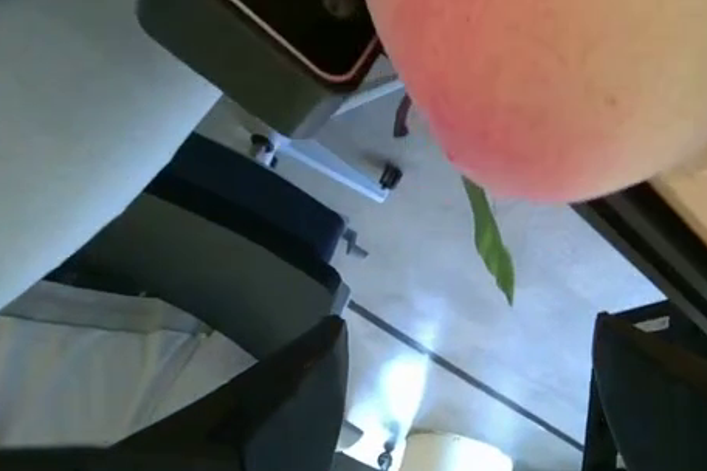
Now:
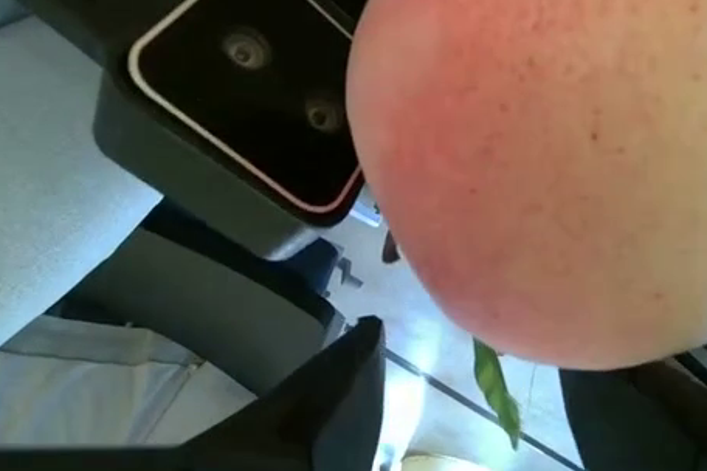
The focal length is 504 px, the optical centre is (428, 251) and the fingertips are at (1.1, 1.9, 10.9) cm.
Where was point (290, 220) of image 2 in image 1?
[312, 88]
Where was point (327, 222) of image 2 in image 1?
[344, 90]
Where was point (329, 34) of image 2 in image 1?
out of view
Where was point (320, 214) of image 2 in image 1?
[337, 83]
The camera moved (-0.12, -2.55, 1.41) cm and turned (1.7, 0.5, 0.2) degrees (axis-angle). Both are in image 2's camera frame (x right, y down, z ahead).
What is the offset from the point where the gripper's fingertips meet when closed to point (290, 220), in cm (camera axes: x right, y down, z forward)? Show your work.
In image 1: (312, 88)
Lens distortion: small
Without the rotation = (312, 88) rotated by (-1.7, -0.5, -0.2) degrees = (308, 104)
Shift in y = 104 - 220 = -116 px
Pixels from centre = 104 - 251 = -147 px
Depth = (focal length × move down - pixels from centre × move ahead) / shift = (504 × (-2.55) - (-147) × 1.41) / (-116) = (-1285.2 - (-207.27)) / (-116) = -1077.93 / (-116) = 9.3 cm
Right of the camera = (x - centre x) × depth / focal length = (290 - 428) × 9.3 / 504 = -2.5 cm
Down from the camera = (y - centre y) × depth / focal length = (220 - 251) × 9.3 / 504 = -0.6 cm
From the fingertips = (right, down, depth) - fingertips = (-2.5, -0.6, 9.3) - (1.1, 1.9, 10.9) = (-3.6, -2.5, -1.6) cm
Is that point where the fingertips would close? no
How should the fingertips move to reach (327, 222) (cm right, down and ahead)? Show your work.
In image 1: (344, 90)
Lens distortion: small
Without the rotation = (344, 90) rotated by (-1.7, -0.5, -0.2) degrees = (340, 106)
Shift in y = 106 - 222 = -116 px
Pixels from centre = 106 - 251 = -145 px
Depth = (focal length × move down - pixels from centre × move ahead) / shift = (504 × (-2.55) - (-145) × 1.41) / (-116) = (-1285.2 - (-204.45)) / (-116) = -1080.75 / (-116) = 9.3 cm
Right of the camera = (x - centre x) × depth / focal length = (327 - 428) × 9.3 / 504 = -1.9 cm
Down from the camera = (y - centre y) × depth / focal length = (222 - 251) × 9.3 / 504 = -0.5 cm
From the fingertips = (right, down, depth) - fingertips = (-1.9, -0.5, 9.3) - (1.1, 1.9, 10.9) = (-3.0, -2.4, -1.6) cm
Is that point where the fingertips would close? no
